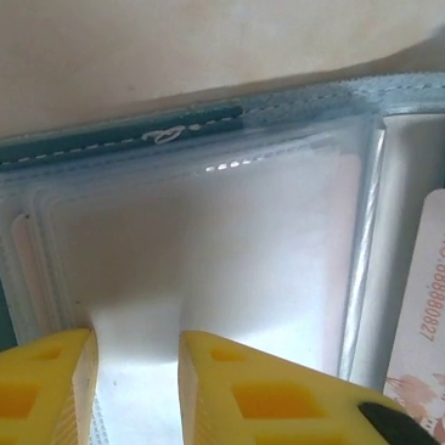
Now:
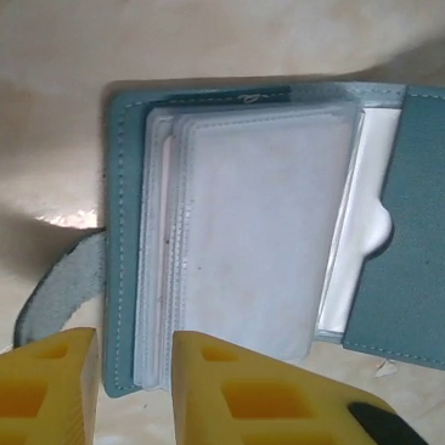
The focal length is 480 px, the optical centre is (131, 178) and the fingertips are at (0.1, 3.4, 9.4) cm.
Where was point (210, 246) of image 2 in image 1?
[129, 356]
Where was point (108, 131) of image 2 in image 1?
out of view
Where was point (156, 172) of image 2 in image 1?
[13, 264]
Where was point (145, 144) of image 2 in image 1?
out of view
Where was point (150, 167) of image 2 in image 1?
[2, 258]
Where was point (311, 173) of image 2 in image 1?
[290, 240]
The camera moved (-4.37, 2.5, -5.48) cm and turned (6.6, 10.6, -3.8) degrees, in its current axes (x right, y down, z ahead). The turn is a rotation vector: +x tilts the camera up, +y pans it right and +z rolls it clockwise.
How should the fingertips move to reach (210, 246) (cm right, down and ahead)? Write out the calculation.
Match in image 1: (129, 356)
Lens distortion: small
Corrected for the turn = (129, 356) rotated by (-6.6, -10.6, 3.8) degrees = (22, 423)
Parallax in x = 22 − 210 = -188 px
Pixels from centre = 22 − 131 = -109 px
Depth = (focal length × move right − pixels from centre × move ahead) ÷ parallax = (480 × (-4.37) − (-109) × (-5.48)) ÷ (-188) = (-2097.6 − 597.32) ÷ (-188) = -2694.92 ÷ (-188) = 14.3 cm
Right of the camera = (x − centre x) × depth ÷ focal length = (210 − 131) × 14.3 ÷ 480 = 2.4 cm
Down from the camera = (y − centre y) × depth ÷ focal length = (246 − 178) × 14.3 ÷ 480 = 2.0 cm
From the fingertips = (right, down, depth) − fingertips = (2.4, 2.0, 14.3) − (0.1, 3.4, 9.4) = (2.3, -1.4, 4.9) cm
Between the fingers? no
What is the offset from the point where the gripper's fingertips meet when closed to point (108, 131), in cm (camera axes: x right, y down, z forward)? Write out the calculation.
Match in image 1: out of view, so can't triangulate
Estimated depth ≈ 12.7 cm
Right of the camera = (x − centre x) × depth ÷ focal length = (108 − 131) × 12.7 ÷ 480 = -0.6 cm
Down from the camera = (y − centre y) × depth ÷ focal length = (131 − 178) × 12.7 ÷ 480 = -1.2 cm
From the fingertips = (right, down, depth) − fingertips = (-0.6, -1.2, 12.7) − (0.1, 3.4, 9.4) = (-0.7, -4.6, 3.3) cm
Between the fingers? no
